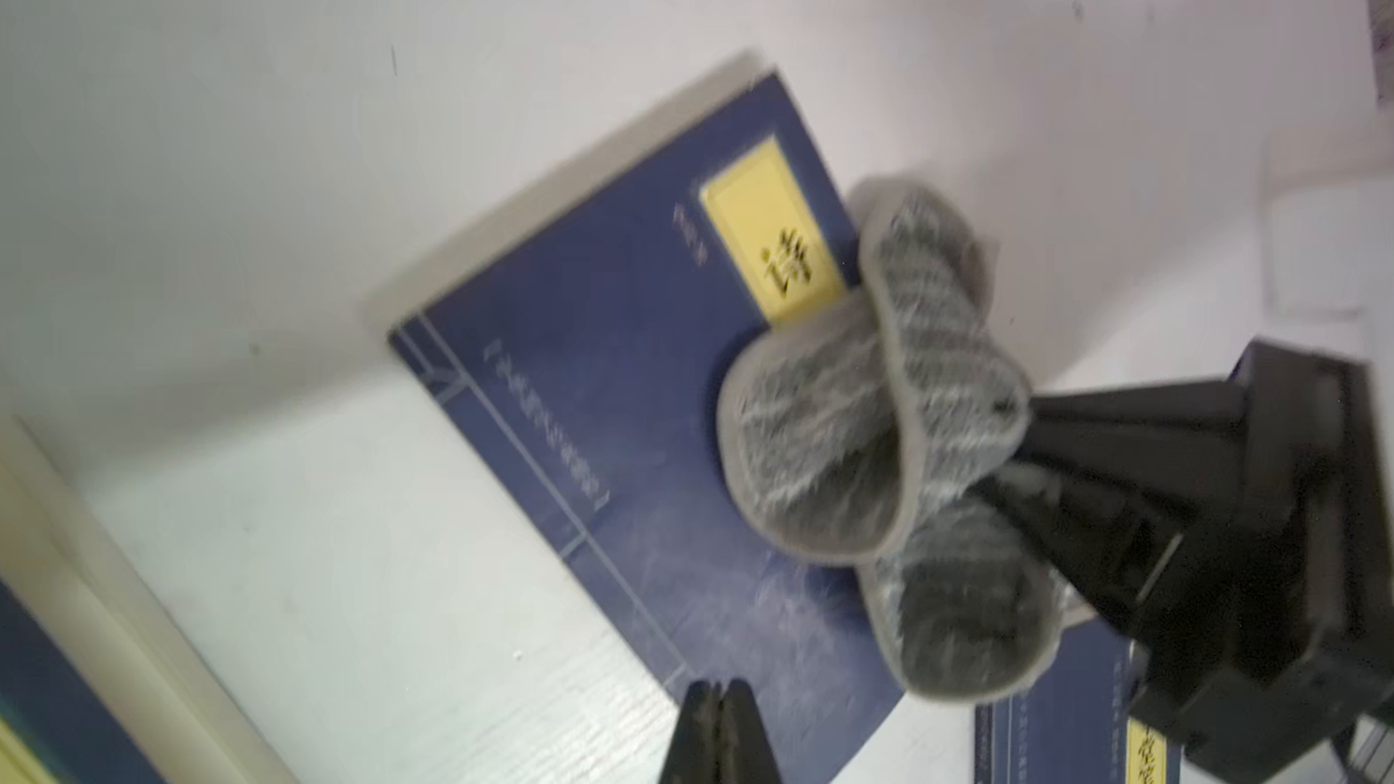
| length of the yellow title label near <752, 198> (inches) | 2 |
